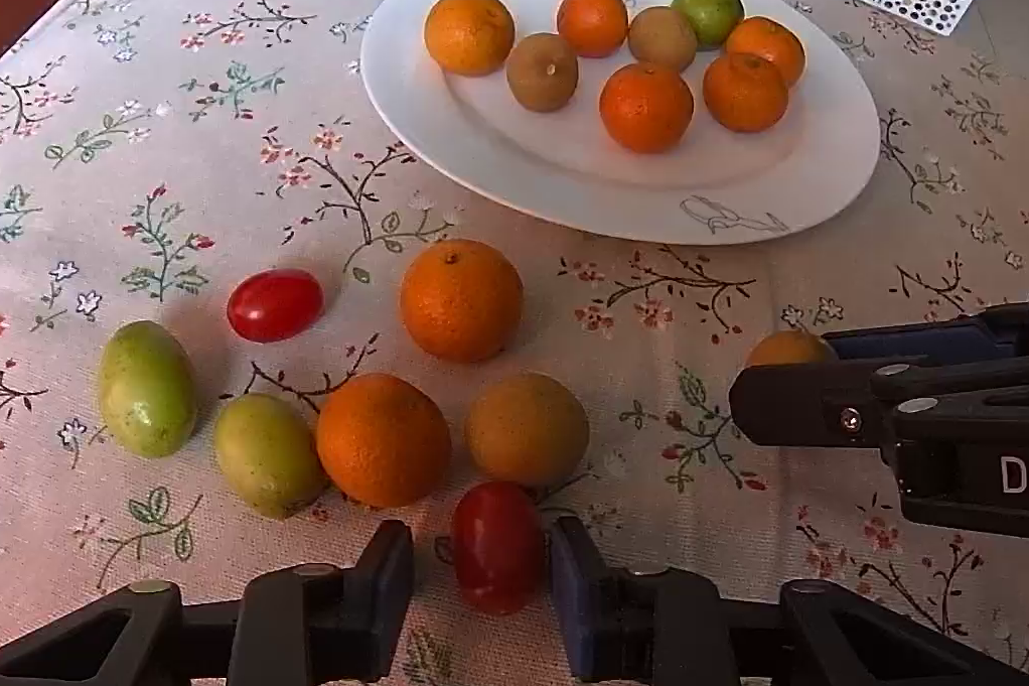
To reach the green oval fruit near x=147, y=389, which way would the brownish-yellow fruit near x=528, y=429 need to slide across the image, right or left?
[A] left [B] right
[A] left
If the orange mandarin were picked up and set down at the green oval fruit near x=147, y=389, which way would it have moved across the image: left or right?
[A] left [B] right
[A] left
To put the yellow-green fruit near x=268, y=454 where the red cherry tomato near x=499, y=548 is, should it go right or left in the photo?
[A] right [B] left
[A] right
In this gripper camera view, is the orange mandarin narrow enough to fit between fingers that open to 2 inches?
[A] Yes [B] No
[A] Yes
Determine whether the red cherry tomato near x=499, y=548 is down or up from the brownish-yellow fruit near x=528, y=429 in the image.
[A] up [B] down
[B] down
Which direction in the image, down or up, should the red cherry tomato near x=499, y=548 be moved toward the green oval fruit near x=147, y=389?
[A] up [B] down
[A] up
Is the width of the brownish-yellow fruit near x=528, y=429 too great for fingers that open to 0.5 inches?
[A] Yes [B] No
[A] Yes
